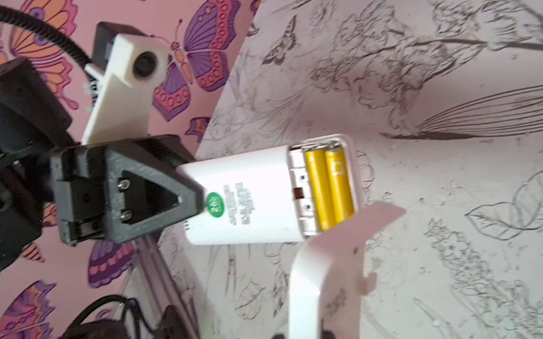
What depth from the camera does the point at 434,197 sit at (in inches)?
11.99

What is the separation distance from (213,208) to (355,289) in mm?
160

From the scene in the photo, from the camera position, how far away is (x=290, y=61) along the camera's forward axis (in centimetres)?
53.6

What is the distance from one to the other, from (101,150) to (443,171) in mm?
266

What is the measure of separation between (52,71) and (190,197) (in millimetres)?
502

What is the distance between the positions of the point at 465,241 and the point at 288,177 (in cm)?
16.1

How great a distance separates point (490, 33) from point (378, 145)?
13.7cm

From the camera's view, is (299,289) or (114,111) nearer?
(299,289)

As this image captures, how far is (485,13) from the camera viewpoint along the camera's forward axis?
1.007 feet

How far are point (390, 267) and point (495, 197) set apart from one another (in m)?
0.103

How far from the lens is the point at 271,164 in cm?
21.4

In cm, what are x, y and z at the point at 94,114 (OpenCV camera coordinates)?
(-12.3, -3.7, 26.8)

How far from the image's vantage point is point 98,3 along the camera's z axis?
612mm

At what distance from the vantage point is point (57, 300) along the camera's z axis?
0.745 metres

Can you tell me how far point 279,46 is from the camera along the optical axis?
0.572m

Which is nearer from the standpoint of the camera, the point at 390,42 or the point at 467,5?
the point at 467,5

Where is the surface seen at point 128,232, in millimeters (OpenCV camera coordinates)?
(-100, 41, 274)

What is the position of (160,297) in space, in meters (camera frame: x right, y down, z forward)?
(-0.181, 0.197, 0.646)

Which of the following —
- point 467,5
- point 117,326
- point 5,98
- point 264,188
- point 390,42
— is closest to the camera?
point 264,188

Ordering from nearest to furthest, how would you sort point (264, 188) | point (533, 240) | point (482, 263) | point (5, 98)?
point (264, 188) < point (533, 240) < point (482, 263) < point (5, 98)

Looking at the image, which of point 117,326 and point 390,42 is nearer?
point 390,42

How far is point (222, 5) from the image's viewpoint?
0.705 meters

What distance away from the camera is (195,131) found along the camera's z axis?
2.494 ft
